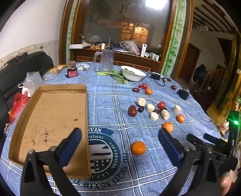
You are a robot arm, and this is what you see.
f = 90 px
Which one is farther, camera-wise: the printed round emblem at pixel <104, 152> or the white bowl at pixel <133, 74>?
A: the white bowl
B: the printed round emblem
A
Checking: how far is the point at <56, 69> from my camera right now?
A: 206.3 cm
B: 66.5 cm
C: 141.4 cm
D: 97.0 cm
D
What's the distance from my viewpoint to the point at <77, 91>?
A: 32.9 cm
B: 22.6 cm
A
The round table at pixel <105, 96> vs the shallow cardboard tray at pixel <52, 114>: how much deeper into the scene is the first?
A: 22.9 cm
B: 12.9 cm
B
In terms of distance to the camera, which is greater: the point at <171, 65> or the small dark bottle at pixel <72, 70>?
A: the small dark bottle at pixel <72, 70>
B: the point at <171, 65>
B
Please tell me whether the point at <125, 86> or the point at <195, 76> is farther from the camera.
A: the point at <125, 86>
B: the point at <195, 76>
B
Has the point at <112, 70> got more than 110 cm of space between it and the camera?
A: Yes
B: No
B
